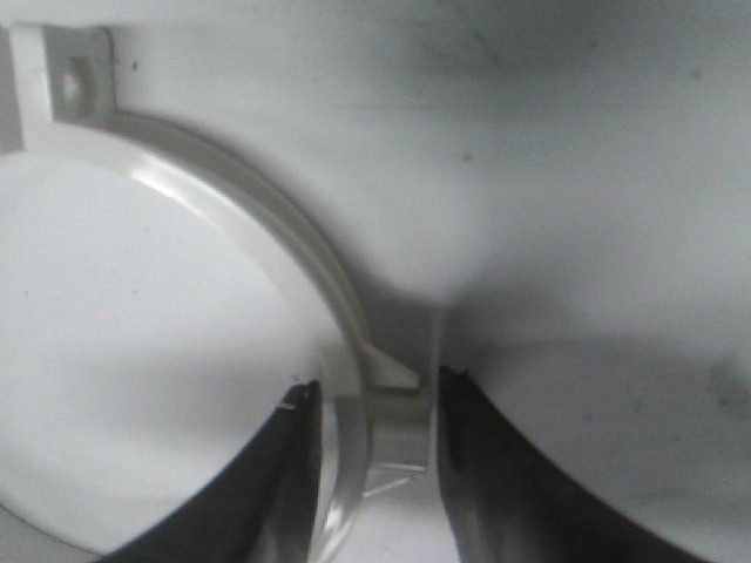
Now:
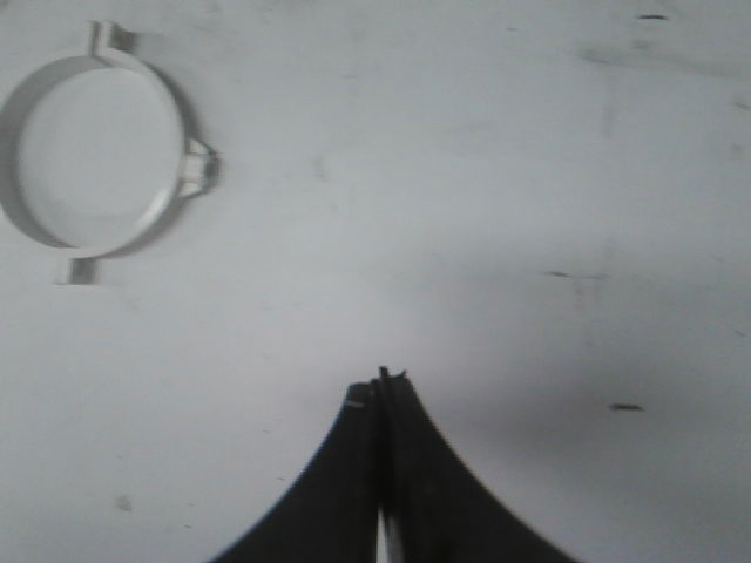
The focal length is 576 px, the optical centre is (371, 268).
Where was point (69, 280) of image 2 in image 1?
out of view
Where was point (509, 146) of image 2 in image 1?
out of view
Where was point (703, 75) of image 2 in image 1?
out of view
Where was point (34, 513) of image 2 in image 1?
out of view
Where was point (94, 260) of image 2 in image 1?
out of view
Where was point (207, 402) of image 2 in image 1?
out of view
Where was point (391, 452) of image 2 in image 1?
on the gripper
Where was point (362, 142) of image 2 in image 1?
out of view
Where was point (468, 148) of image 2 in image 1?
out of view
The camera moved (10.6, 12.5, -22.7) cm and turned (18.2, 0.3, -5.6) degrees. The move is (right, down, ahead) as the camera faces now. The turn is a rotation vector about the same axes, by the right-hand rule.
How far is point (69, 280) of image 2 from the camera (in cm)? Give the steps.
In image 1: out of view, so can't triangulate
Estimated depth ≈ 33.9 cm
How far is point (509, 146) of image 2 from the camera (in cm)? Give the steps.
In image 1: out of view, so can't triangulate
Estimated depth ≈ 32.1 cm
